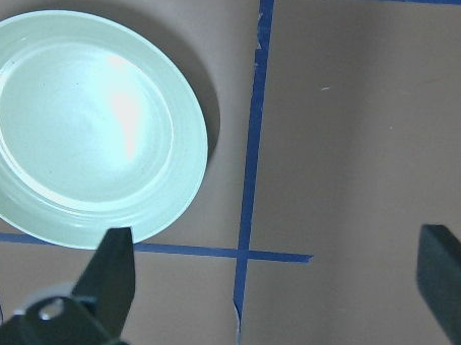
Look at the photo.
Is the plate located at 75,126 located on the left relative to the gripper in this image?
yes
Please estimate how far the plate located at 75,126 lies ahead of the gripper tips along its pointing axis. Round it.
approx. 0.21 meters
